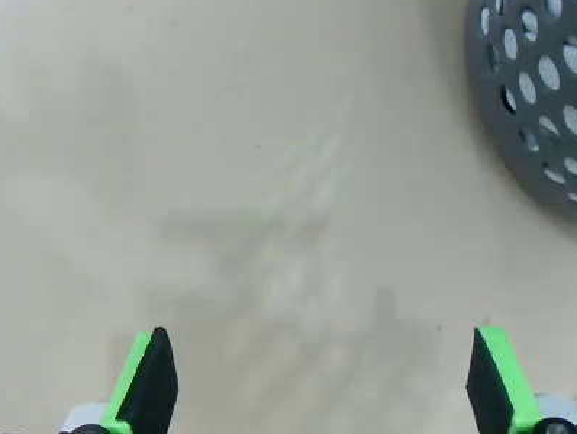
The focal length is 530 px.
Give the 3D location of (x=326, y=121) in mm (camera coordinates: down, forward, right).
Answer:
(-47, 255, 19)

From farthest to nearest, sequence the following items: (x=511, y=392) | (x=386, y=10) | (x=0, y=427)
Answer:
(x=386, y=10)
(x=0, y=427)
(x=511, y=392)

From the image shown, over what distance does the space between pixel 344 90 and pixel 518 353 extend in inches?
6.53

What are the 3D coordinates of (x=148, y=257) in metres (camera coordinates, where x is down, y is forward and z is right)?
(0.019, 0.241, -0.066)

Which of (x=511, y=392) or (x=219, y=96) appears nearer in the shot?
(x=511, y=392)

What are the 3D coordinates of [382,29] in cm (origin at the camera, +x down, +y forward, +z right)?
(-9.9, 26.2, 4.8)

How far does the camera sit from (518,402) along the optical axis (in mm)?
96

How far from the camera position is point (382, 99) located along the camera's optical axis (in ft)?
0.85

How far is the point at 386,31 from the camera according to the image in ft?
0.86

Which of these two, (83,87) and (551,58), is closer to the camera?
(551,58)

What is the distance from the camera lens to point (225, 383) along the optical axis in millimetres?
239

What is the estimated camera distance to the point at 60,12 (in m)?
0.24

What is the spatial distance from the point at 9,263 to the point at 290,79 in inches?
6.57

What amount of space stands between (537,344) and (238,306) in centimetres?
16.0

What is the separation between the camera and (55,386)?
0.756 ft

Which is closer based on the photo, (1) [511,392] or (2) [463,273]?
(1) [511,392]

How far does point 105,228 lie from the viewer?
9.43 inches

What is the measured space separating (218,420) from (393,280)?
0.11 m

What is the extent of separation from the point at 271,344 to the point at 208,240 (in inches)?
2.25

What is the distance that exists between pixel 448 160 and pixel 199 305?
14.3 cm

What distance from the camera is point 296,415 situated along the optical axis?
0.792 feet

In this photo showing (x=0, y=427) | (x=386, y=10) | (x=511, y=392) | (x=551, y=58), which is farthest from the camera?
(x=386, y=10)

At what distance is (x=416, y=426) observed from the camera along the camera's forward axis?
0.25m
